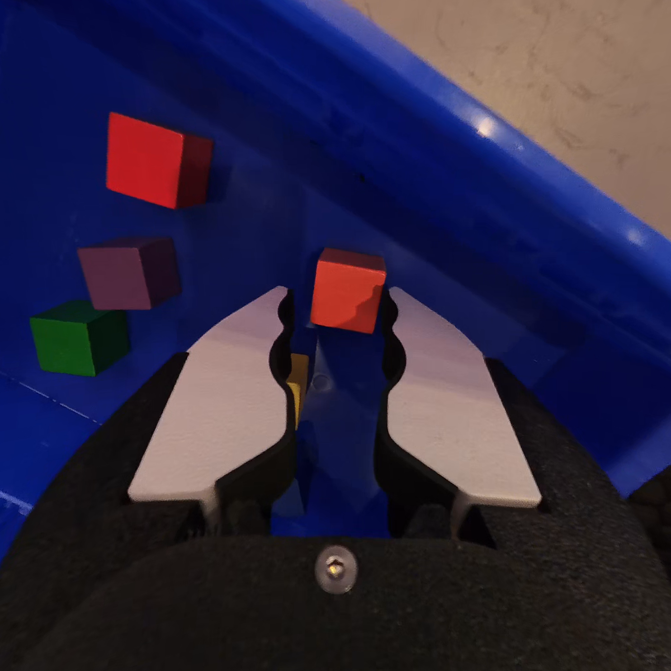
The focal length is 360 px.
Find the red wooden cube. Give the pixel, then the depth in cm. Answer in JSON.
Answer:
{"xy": [150, 159], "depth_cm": 12.1}

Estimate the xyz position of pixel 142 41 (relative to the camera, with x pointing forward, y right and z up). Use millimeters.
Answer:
(129, -71, 109)

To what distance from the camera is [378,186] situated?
13.8 centimetres

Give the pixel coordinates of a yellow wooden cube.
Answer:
(297, 382)

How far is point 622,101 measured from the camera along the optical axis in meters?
0.124

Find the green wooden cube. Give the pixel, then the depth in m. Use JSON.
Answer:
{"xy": [76, 337], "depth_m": 0.153}

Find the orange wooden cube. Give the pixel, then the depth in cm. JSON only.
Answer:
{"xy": [346, 288], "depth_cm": 13.1}

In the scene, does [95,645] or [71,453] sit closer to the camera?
[95,645]

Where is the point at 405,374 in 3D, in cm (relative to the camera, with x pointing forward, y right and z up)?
(8.9, 1.7, -0.9)

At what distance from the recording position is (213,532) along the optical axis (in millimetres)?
68

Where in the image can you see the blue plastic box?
[376,124]

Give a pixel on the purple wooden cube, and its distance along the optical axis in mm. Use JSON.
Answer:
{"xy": [127, 272], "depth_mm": 139}

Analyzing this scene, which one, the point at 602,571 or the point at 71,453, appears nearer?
the point at 602,571

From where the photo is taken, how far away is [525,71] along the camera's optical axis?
12.3 centimetres

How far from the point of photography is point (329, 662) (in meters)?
0.044

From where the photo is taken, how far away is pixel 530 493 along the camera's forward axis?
2.54 inches

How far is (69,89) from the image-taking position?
0.452 feet

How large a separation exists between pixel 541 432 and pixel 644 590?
0.090 feet

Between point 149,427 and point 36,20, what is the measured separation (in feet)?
0.533

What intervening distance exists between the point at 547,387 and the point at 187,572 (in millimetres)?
164

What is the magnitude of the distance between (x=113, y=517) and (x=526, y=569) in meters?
0.062

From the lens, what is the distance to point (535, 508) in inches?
2.48
